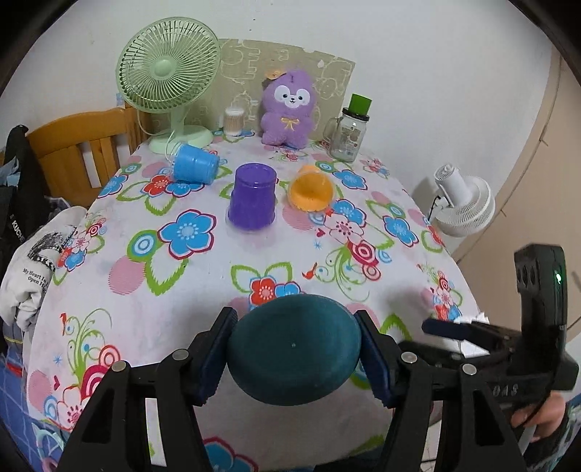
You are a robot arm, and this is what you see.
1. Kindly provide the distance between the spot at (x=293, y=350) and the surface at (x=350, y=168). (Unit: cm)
54.2 cm.
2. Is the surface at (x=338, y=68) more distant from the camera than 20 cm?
Yes.
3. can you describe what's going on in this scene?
a black gripper is holding a rounded teal object over a table with a colorful floral cloth. further back there are some cups, a glass jar with a green lid, a purple plush toy and a green fan. a wooden chair is on the left, and a second black gripper or robot part is on the right.
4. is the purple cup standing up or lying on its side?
standing upright
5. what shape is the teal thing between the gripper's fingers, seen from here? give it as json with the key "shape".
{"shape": "oval"}
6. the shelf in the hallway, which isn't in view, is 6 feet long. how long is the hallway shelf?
the hallway shelf is 6 feet long.
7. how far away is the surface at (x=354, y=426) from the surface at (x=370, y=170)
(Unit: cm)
58.3 cm.
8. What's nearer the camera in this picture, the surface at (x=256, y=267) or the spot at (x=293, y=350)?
The spot at (x=293, y=350).
